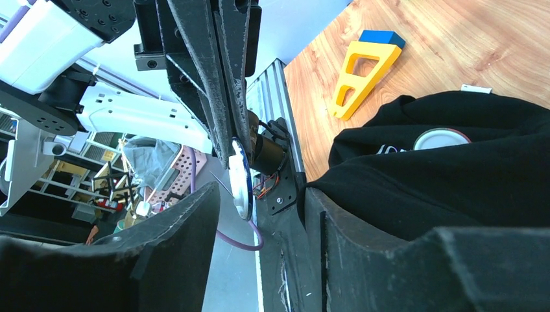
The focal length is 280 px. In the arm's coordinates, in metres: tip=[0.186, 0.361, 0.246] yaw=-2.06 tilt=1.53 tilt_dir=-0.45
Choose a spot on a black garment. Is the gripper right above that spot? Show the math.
Black garment: pixel (476, 183)
Going straight down, the gripper lands at: (261, 188)
Offset right in the picture ≈ 0.075 m
Offset up in the picture ≈ 0.029 m
Picture right, in the arm's axes = (cos(yaw), sin(yaw)) = (cos(-2.06), sin(-2.06)) = (-0.470, -0.883)
Picture up, in the arm's axes = (-sin(yaw), cos(yaw)) = (0.883, -0.470)
Move = offset right × picture right + offset up × picture up = 0.075 × (-0.470, -0.883) + 0.029 × (0.883, -0.470) = (-0.010, -0.080) m
Goal = tip + move = (0.186, 0.361) + (-0.010, -0.080) = (0.176, 0.281) m
Length of the move = √((-0.010)² + (-0.080)²) = 0.081 m
Lined up (within 0.02 m)? 0.081 ≥ 0.02, so no
